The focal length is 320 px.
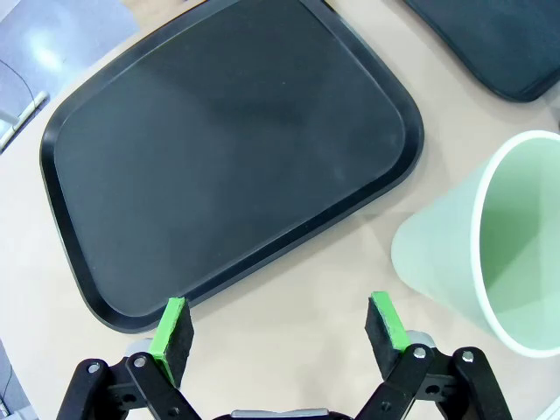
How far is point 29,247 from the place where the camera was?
0.933ft

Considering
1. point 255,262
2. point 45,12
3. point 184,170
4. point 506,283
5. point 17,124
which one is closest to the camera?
point 506,283

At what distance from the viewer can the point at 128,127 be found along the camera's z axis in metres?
0.28

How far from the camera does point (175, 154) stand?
271 millimetres

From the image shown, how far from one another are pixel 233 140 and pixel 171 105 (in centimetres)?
7.5

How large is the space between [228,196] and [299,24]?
18.6 centimetres

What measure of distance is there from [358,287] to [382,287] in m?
0.02

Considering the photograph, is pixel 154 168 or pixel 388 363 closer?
pixel 388 363

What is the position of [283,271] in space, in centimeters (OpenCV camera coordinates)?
(0.3, 4.5, 25.2)

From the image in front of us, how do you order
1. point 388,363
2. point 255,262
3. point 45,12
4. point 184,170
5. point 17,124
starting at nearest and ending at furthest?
point 388,363 < point 255,262 < point 184,170 < point 17,124 < point 45,12

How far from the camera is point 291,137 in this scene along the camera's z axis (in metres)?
0.26

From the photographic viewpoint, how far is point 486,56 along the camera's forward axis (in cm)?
25.1

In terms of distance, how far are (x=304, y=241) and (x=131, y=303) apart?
165 mm

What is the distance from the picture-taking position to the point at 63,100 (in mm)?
301

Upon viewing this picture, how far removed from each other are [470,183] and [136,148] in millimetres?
275

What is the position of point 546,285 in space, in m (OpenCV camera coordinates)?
(0.143, 0.038, 0.123)

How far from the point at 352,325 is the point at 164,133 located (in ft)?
0.78

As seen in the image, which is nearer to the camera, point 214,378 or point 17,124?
point 214,378

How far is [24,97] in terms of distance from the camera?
136.1cm

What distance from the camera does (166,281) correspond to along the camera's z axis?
0.845 feet

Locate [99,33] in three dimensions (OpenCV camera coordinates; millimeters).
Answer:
(-995, -1000, 1343)

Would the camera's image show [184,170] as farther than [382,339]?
Yes

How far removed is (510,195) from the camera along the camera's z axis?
0.15m
